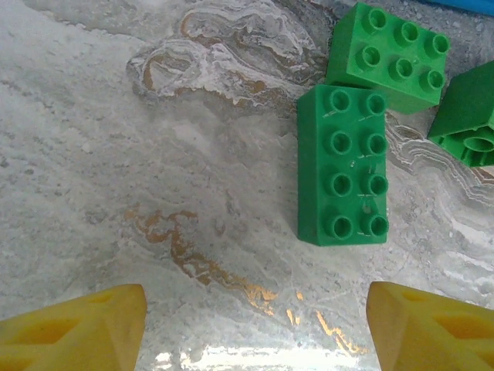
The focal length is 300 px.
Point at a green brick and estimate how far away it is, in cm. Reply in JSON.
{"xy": [461, 129], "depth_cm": 13.5}
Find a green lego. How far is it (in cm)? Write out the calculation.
Pixel: (381, 52)
Opposite edges: (333, 38), (444, 82)
Apparent size = sqrt((444 - 333)^2 + (82 - 38)^2) = 119 px
True size ≈ 5.2 cm
Distance from the camera = focal length * true size / apparent size = 300 * 5.2 / 119 = 13.1 cm
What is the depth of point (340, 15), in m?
0.144
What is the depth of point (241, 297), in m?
0.127
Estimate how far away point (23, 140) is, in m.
0.109
